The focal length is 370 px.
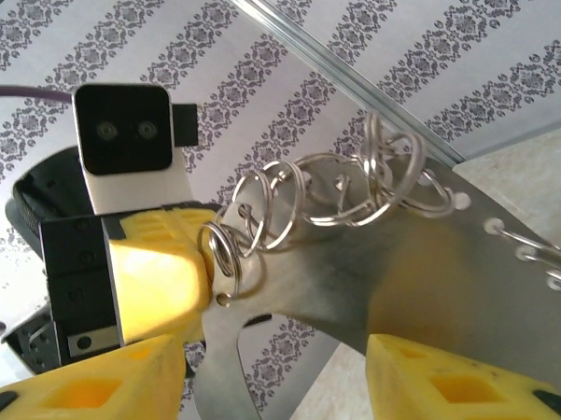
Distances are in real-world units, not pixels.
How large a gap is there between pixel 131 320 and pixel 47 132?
0.746 m

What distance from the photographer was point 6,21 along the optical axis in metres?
0.710

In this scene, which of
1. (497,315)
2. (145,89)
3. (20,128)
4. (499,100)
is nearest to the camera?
(497,315)

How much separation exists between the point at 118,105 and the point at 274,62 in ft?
2.299

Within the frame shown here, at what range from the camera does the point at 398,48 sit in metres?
0.675

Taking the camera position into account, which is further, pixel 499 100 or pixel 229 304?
pixel 499 100

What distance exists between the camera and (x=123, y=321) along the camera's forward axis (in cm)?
11.5

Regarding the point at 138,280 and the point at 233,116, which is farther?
the point at 233,116

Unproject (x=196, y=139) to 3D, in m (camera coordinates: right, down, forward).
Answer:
(-0.045, -0.038, 0.197)

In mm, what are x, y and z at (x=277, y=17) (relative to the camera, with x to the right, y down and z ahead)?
(-6, -415, 789)

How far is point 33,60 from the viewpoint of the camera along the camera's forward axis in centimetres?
71.4

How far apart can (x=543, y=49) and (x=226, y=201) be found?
22.58 inches

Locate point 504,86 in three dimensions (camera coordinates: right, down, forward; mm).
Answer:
(365, -202, 602)

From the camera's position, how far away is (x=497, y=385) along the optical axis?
66mm

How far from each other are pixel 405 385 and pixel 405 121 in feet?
2.701

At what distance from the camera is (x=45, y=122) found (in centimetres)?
70.8

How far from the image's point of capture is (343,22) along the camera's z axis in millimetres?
704

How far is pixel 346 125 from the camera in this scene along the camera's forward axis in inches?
32.25

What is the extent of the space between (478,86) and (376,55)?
198 mm

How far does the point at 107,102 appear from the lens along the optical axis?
16.2 centimetres

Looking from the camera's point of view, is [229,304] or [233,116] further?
[233,116]

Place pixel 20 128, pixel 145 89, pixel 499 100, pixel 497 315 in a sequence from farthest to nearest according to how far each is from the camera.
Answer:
pixel 20 128 > pixel 499 100 > pixel 145 89 > pixel 497 315

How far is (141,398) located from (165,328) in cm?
4.4
